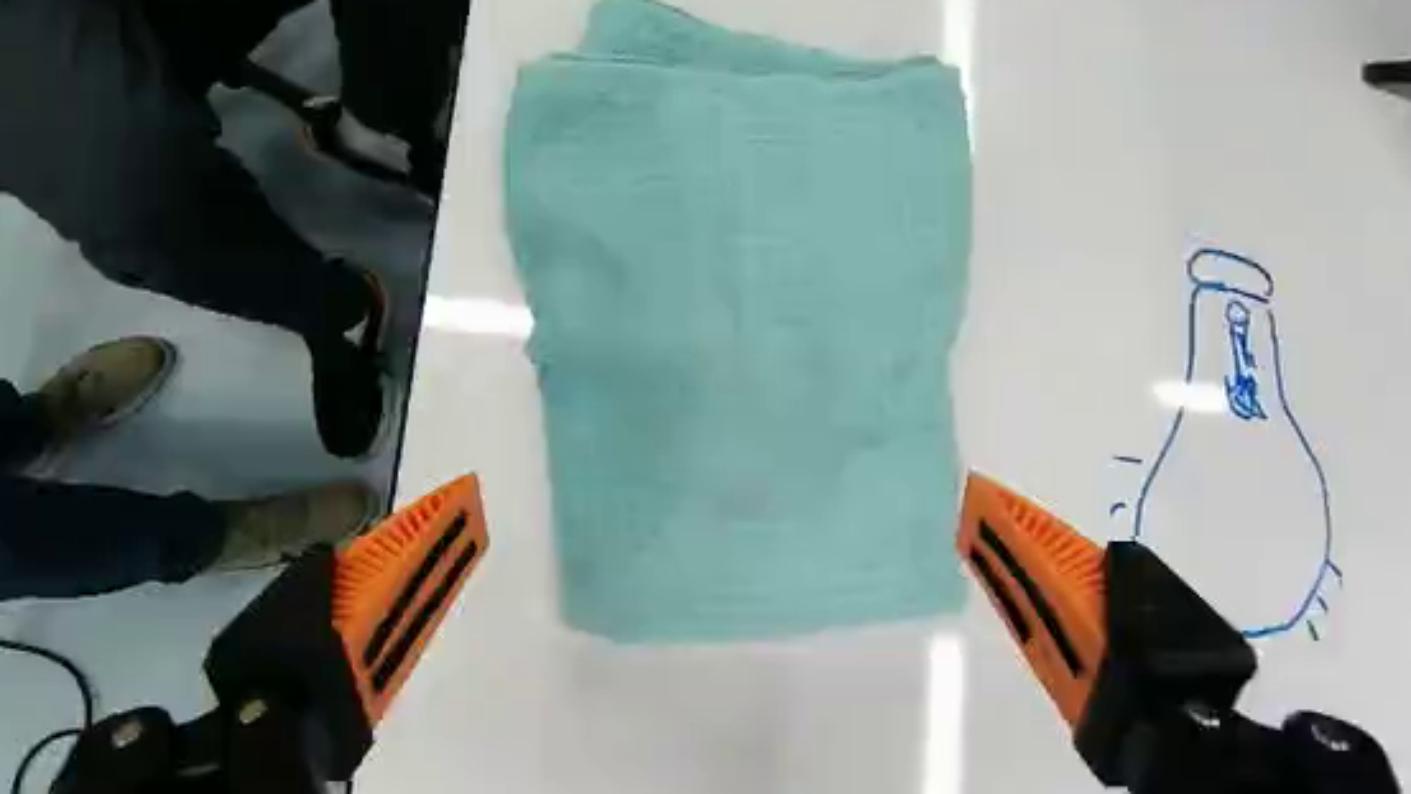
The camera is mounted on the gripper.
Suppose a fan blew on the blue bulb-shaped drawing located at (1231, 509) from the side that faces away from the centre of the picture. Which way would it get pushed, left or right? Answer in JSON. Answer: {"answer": "left"}
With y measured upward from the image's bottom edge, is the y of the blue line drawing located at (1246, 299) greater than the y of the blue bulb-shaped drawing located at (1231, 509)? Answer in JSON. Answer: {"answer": "yes"}
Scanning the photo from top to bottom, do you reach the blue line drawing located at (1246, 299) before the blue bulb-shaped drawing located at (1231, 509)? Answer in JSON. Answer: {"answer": "yes"}
